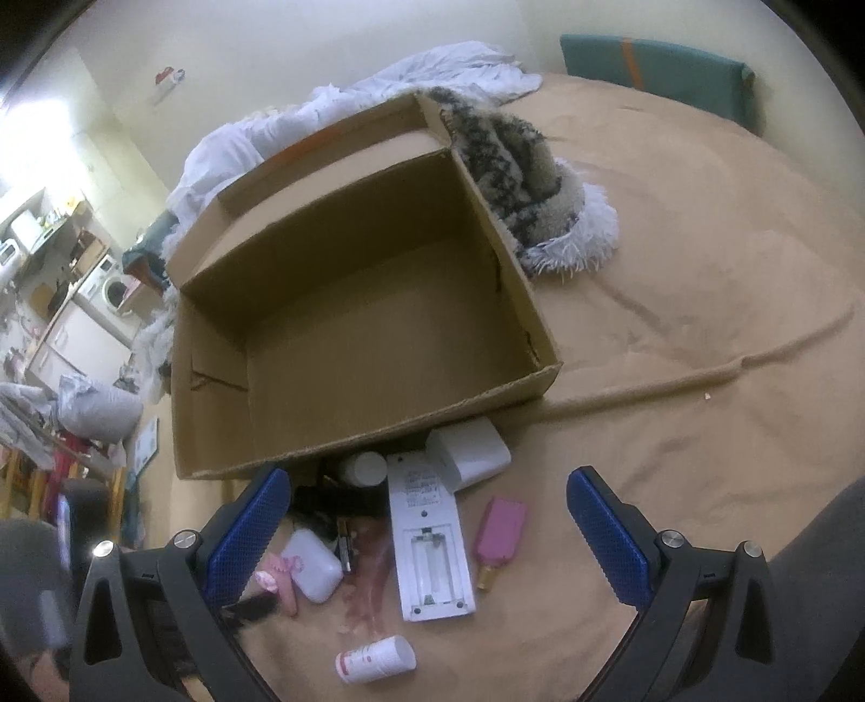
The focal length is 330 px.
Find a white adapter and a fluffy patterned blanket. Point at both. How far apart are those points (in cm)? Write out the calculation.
White adapter: at (471, 454), depth ≈ 21.2 cm
Fluffy patterned blanket: at (519, 179), depth ≈ 31.3 cm
Offset across the image ≈ 27.8 cm
Depth offset = 31.3 - 21.2 = 10.1 cm
Total distance = sqrt(offset across the image^2 + depth offset^2) = sqrt(27.8^2 + 10.1^2) = 29.6 cm
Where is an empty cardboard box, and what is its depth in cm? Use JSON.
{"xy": [352, 335], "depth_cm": 30.2}
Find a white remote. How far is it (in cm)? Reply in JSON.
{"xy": [433, 546], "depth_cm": 19.1}
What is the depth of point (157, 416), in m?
1.280
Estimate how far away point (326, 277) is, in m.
0.312
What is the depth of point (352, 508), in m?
0.229
